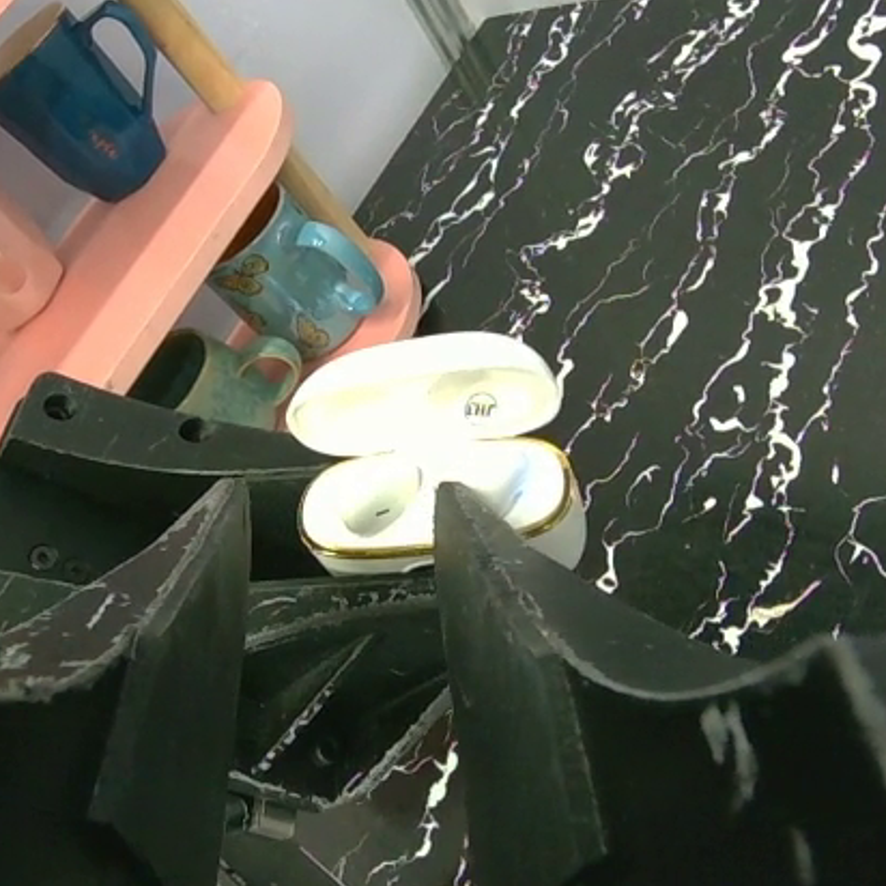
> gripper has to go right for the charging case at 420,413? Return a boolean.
true
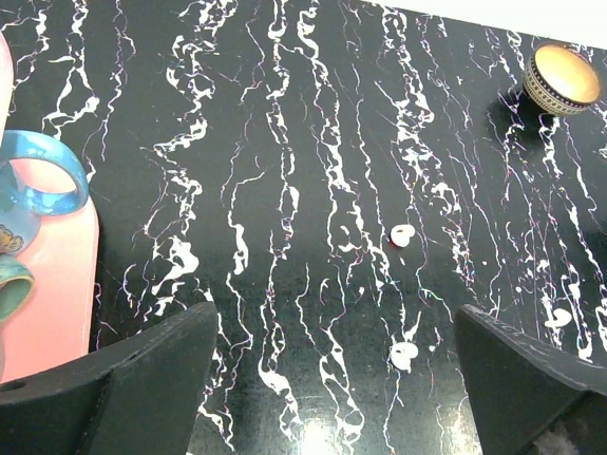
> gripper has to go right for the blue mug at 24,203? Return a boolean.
false
